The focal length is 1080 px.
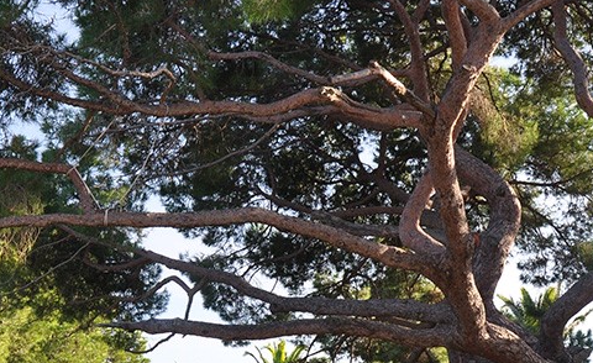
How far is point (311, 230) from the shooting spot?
9591 mm

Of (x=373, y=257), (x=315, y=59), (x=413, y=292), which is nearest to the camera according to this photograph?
(x=373, y=257)

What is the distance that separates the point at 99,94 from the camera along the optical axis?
1002cm

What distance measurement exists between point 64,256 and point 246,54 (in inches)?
180

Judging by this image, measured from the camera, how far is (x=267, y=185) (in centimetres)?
1338

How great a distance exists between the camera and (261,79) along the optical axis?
37.0ft

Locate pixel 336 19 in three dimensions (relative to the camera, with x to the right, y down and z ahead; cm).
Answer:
(44, -184, 1251)

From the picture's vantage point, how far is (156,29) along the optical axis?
10027 mm

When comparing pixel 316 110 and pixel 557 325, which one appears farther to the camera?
pixel 557 325

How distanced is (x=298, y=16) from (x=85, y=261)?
396cm

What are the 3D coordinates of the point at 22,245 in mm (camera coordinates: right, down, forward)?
(-2851, 659, 11063)

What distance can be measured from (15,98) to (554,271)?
8.83 m

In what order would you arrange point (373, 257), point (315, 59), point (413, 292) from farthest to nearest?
point (413, 292) > point (315, 59) > point (373, 257)

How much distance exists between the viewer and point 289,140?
43.2 ft

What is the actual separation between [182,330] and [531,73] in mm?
5495

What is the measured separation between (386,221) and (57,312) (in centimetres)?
431

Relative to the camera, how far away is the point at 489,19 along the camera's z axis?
8890 millimetres

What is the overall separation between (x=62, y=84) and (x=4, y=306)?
3.86 m

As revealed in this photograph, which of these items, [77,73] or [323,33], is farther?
[323,33]

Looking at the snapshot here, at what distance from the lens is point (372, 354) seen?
1661 cm

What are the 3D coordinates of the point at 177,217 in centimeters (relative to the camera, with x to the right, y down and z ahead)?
(-107, 33, 964)

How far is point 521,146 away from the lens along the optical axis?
13484 millimetres

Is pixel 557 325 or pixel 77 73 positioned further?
pixel 557 325
